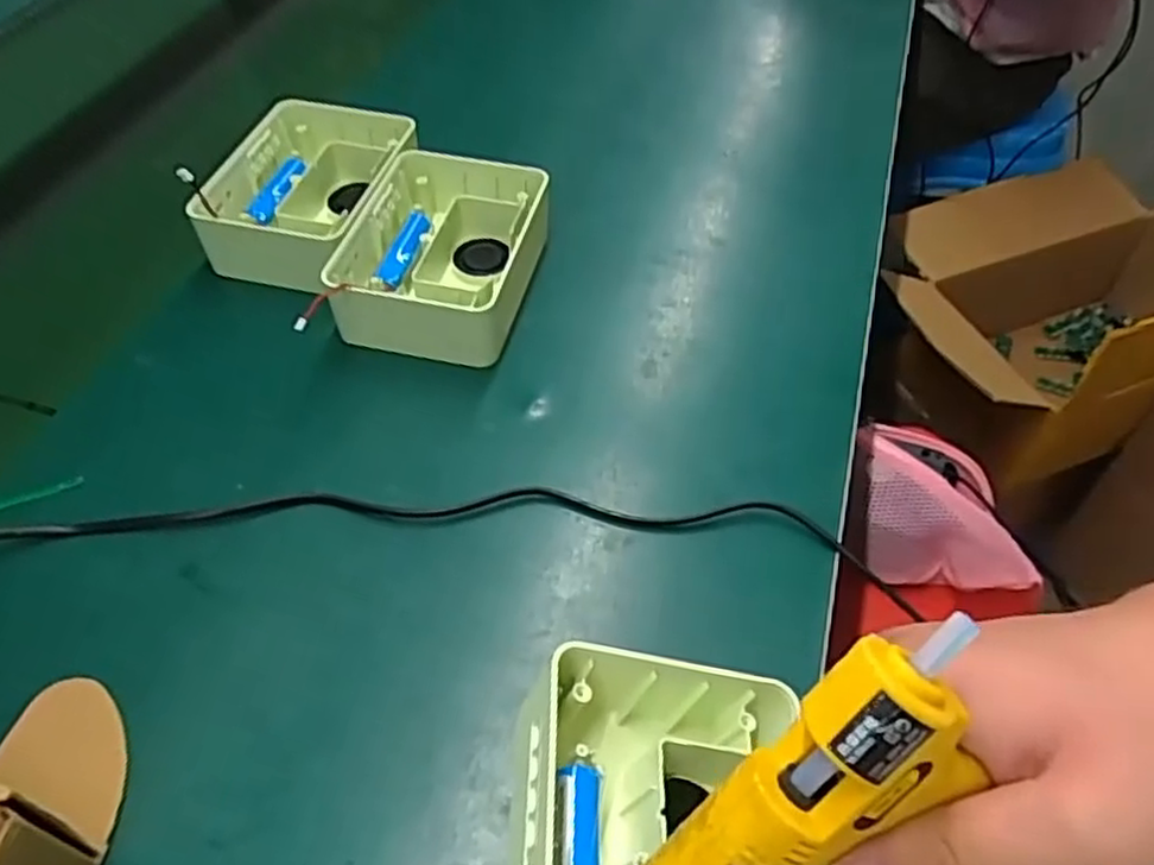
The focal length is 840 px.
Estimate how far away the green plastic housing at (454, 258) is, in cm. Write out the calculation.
Edges: (338, 247), (531, 283)
Physical size ≈ 12.5 cm
Size in the image = sqrt((531 - 338)^2 + (283 - 247)^2) = 196 px
Distance = focal length * physical size / size in the image = 840 * 12.5 / 196 = 53.6 cm
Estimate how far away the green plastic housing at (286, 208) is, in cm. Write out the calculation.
Edges: (345, 105), (231, 278)
Physical size ≈ 14.0 cm
Size in the image = sqrt((345 - 231)^2 + (278 - 105)^2) = 207 px
Distance = focal length * physical size / size in the image = 840 * 14.0 / 207 = 56.8 cm
